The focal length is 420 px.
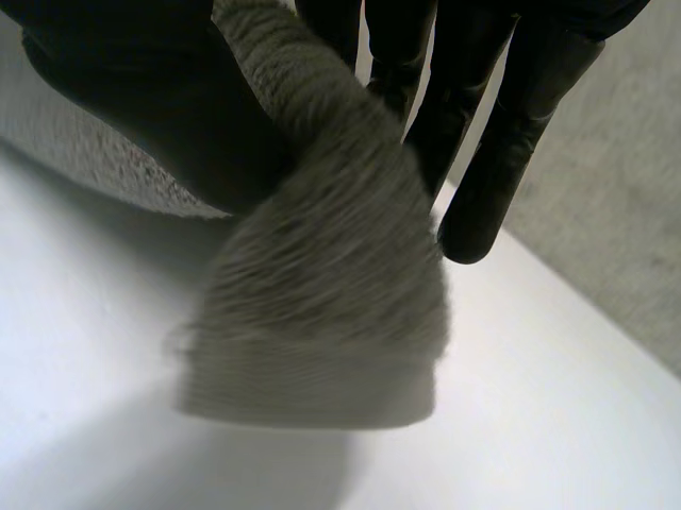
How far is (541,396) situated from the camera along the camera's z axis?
0.41 m

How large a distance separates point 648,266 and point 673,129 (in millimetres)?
189

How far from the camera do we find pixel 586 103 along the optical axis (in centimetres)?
59.7

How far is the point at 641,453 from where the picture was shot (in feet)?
1.41

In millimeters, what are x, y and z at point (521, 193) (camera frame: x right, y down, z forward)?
(298, -93, 672)

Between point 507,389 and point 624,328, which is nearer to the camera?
point 507,389

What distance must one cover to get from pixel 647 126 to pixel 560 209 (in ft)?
0.50

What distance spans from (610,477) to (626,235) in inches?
14.36

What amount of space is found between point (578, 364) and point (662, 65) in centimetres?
40.6

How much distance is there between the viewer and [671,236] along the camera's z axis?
22.51 inches

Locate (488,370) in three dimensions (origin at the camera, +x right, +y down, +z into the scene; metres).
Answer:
(0.142, 0.111, 0.391)

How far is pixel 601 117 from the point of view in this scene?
0.59 m

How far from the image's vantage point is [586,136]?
0.60 meters

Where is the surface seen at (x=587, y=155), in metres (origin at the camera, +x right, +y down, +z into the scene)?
(0.368, -0.141, 0.609)

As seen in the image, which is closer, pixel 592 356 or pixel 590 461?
pixel 590 461

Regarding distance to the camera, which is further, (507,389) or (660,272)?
(660,272)

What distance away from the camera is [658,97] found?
55.1 cm

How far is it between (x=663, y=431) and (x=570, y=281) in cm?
23.8

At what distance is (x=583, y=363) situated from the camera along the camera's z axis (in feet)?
1.62

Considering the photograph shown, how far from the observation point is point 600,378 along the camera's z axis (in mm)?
493

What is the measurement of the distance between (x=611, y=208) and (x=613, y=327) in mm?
176
